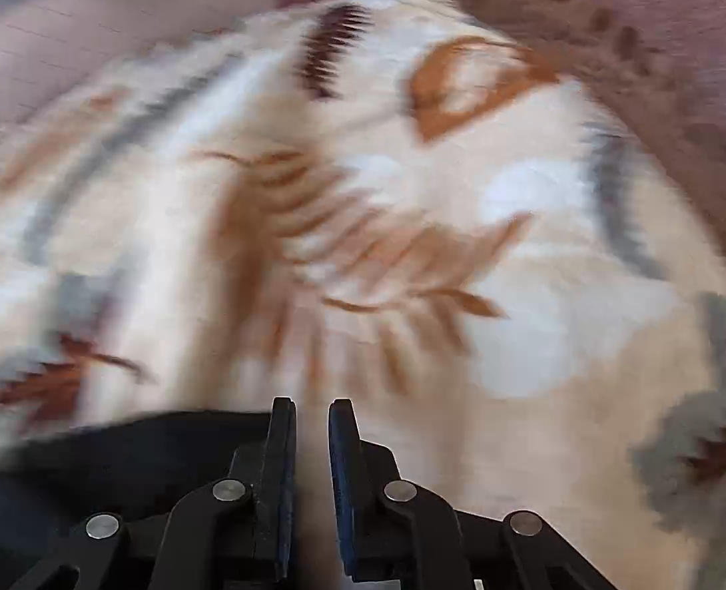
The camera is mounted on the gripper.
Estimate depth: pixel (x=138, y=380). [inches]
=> 5.6 in
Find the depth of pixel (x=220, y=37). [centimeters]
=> 35.8 cm
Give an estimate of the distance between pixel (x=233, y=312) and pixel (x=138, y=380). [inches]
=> 1.9 in
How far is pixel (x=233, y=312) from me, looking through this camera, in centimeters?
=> 15.6 cm
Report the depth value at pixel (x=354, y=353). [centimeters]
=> 15.6 cm
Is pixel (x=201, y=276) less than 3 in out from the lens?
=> Nope
